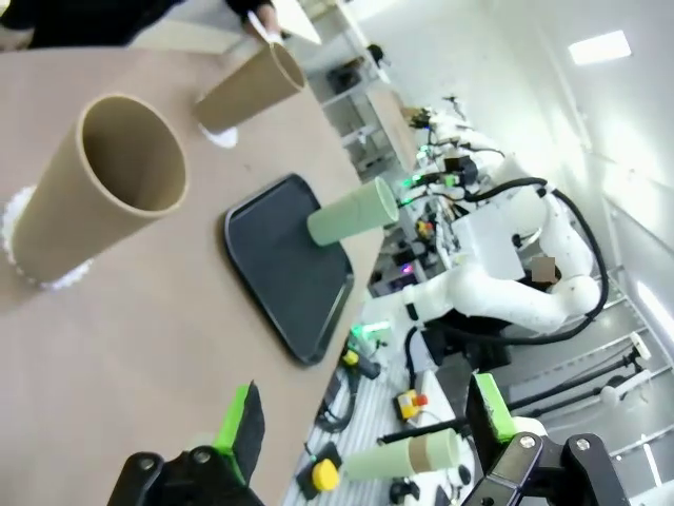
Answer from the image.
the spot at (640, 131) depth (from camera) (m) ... 2.49
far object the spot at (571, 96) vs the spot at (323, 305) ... spot at (571, 96)
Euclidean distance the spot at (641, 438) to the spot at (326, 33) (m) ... 4.67
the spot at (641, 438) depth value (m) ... 1.99
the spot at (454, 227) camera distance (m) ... 2.67
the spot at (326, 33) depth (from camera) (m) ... 3.54
